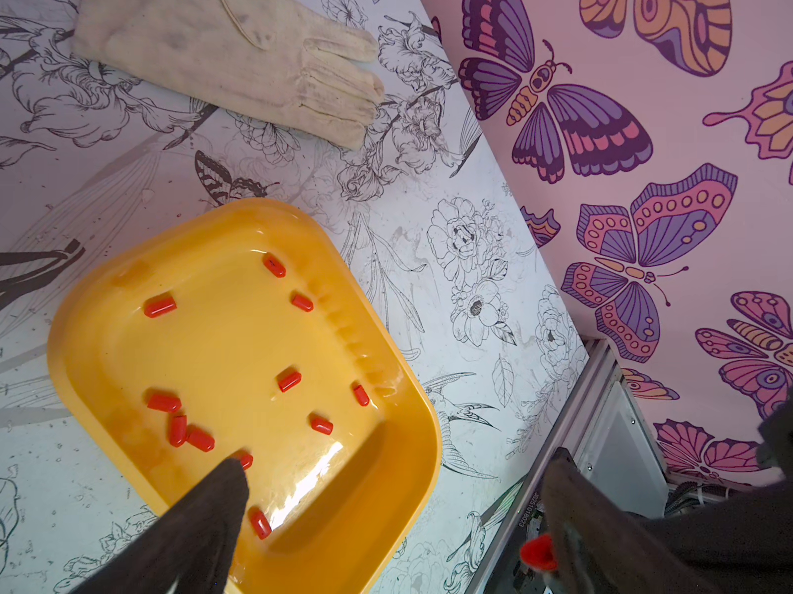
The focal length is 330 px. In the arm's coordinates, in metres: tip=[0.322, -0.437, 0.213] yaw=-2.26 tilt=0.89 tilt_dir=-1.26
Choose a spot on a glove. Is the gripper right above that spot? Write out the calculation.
Glove: at (254, 56)
Going straight down, the gripper lands at: (251, 418)
Offset right in the image: about -0.028 m
Offset up in the image: about 0.293 m
Image right, in the arm's axes = (cos(yaw), sin(yaw)) = (cos(-2.26), sin(-2.26)) = (-0.636, -0.772)
Image up, in the arm's axes = (-sin(yaw), cos(yaw)) = (0.772, -0.636)
Move = offset right * image right + offset up * image up = -0.028 * (-0.636, -0.772) + 0.293 * (0.772, -0.636) = (0.244, -0.165) m
Goal = tip + move = (0.322, -0.437) + (0.244, -0.165) = (0.566, -0.602) m
Distance to move = sqrt(0.244^2 + (-0.165)^2) = 0.295 m
Lined up (within 0.02 m)? 0.295 >= 0.02, so no
